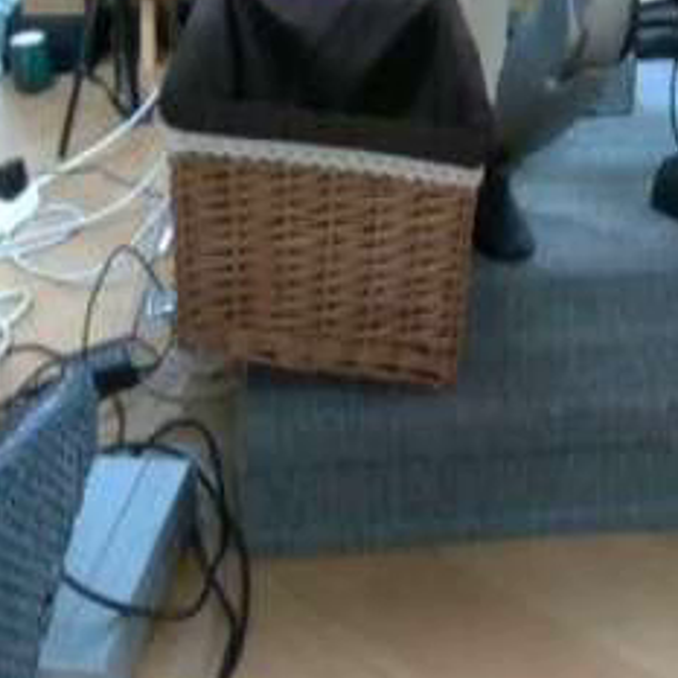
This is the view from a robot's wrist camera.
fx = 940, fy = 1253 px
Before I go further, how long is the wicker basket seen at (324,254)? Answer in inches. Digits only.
11.4
